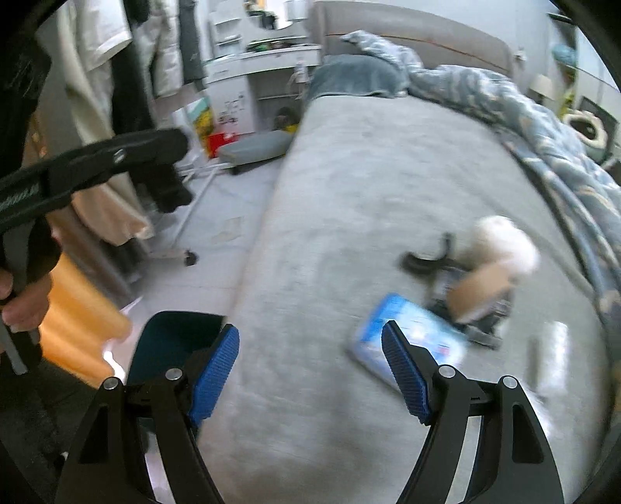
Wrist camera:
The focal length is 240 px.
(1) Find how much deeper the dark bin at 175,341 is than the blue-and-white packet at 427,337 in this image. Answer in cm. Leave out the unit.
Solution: 19.6
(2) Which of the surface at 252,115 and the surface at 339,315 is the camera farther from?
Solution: surface at 252,115
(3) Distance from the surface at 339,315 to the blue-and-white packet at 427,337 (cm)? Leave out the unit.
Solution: 6.9
